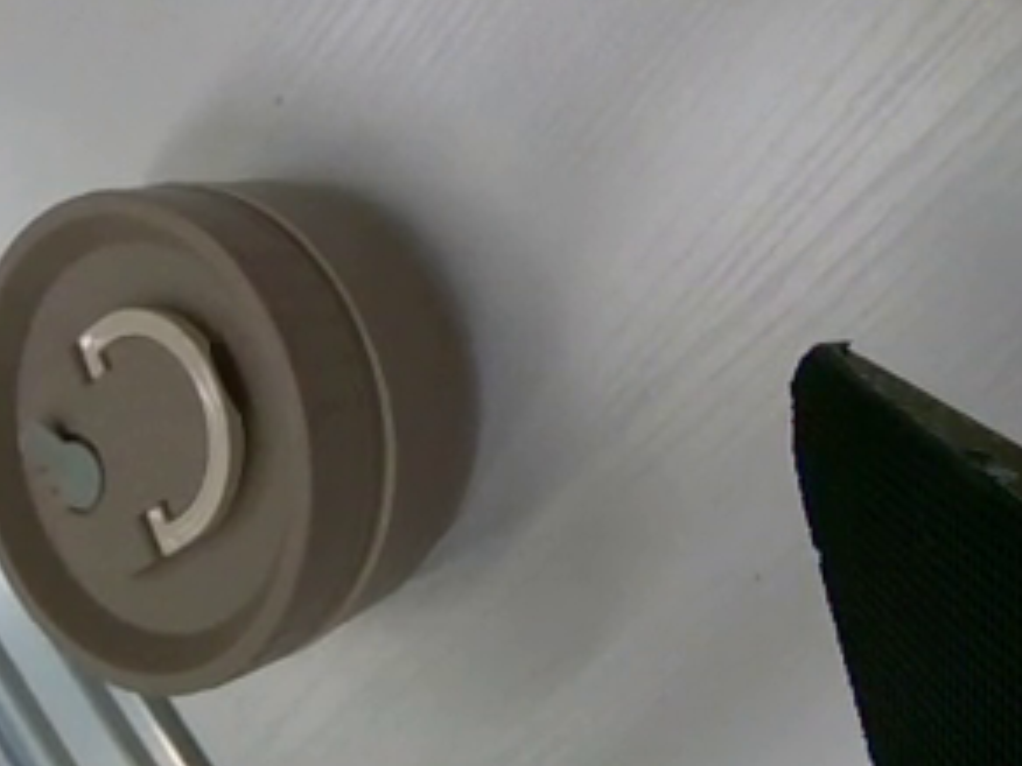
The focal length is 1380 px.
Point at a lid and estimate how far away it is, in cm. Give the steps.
Position in the image: (183, 445)
Edge pixels: (182, 187), (182, 690)
Span in the image = 690 - 187 = 503 px
Real span ≈ 11.2 cm
Depth = focal length × real span / span in the image = 1380 × 11.2 / 503 = 30.7 cm
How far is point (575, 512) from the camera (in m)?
0.32
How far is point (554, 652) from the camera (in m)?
0.33
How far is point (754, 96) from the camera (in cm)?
29.1
